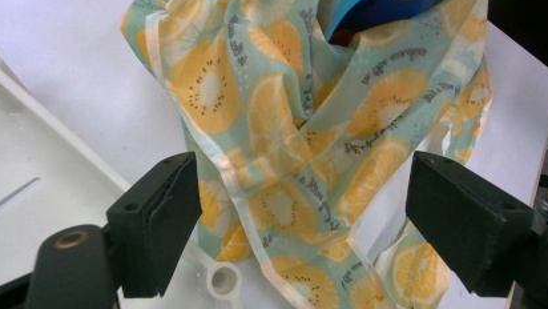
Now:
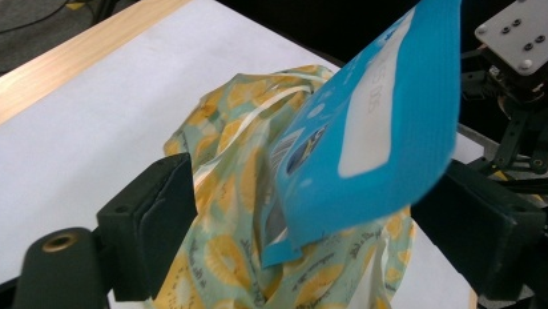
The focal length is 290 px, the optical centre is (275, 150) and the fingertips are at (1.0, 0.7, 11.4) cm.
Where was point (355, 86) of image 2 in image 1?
out of view
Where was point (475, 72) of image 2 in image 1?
out of view
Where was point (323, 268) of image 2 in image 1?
[407, 68]
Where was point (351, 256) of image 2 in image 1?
[425, 99]
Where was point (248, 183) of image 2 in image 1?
out of view
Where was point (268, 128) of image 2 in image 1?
out of view
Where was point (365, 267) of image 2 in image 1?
[438, 117]
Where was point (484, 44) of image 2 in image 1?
out of view
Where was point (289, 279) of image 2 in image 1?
[366, 54]
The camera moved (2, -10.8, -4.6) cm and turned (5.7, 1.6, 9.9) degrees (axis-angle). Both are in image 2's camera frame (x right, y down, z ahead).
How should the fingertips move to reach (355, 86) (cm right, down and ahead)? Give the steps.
In image 1: out of view, so can't triangulate
Depth by eye ≈ 11.7 cm
Right of the camera = (x − centre x) × depth / focal length = (355 − 275) × 11.7 / 290 = 3.2 cm
Down from the camera = (y − centre y) × depth / focal length = (86 − 150) × 11.7 / 290 = -2.6 cm
From the fingertips = (right, down, depth) − fingertips = (3.2, -2.6, 11.7) − (1.0, 0.7, 11.4) = (2.2, -3.3, 0.3) cm
If I closed now, would that point be between the fingertips? no
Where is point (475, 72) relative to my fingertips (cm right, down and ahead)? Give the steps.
In image 1: out of view, so can't triangulate
Depth by eye ≈ 26.7 cm
Right of the camera ≈ 18.6 cm
Down from the camera ≈ -7.3 cm
From the fingertips = (right, down, depth) − fingertips = (18.6, -7.3, 26.7) − (1.0, 0.7, 11.4) = (17.6, -8.0, 15.3) cm
If I closed now, would that point be between the fingertips? no
